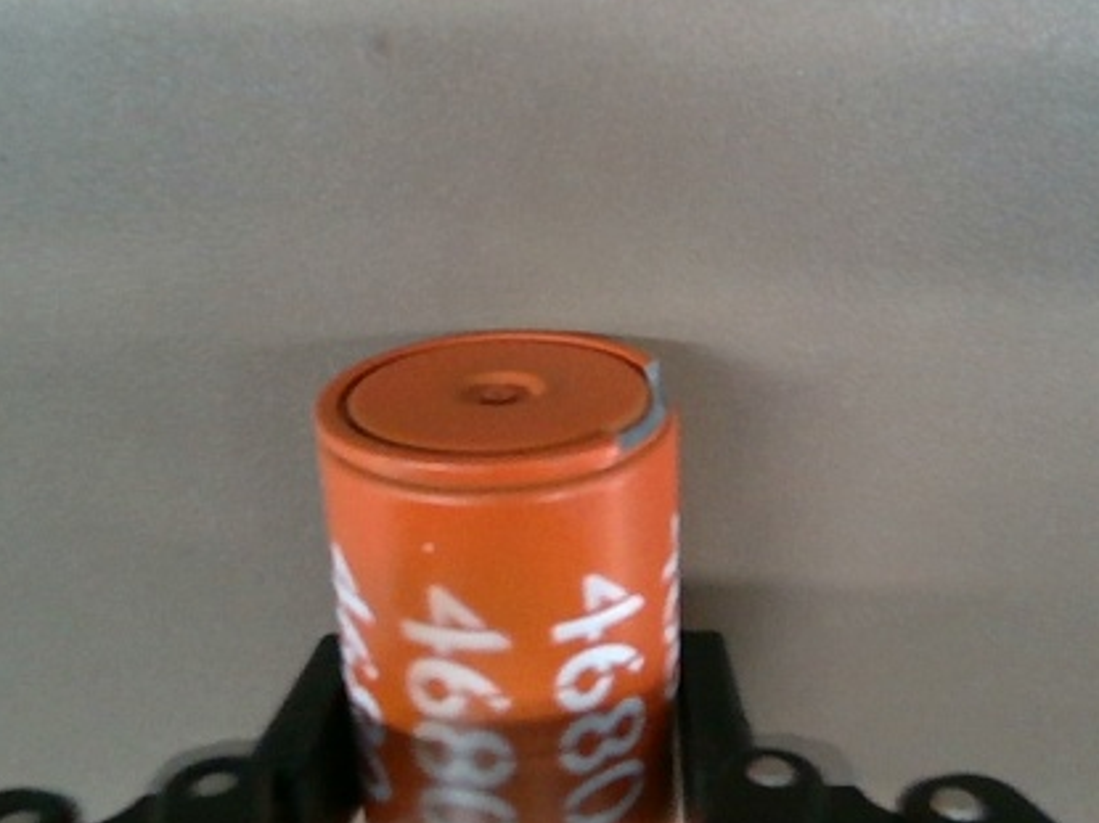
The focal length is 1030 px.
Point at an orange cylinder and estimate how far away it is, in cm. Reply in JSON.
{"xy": [501, 467], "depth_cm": 11.3}
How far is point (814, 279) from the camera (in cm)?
14.4
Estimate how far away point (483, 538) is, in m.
0.113
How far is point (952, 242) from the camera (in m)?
0.141
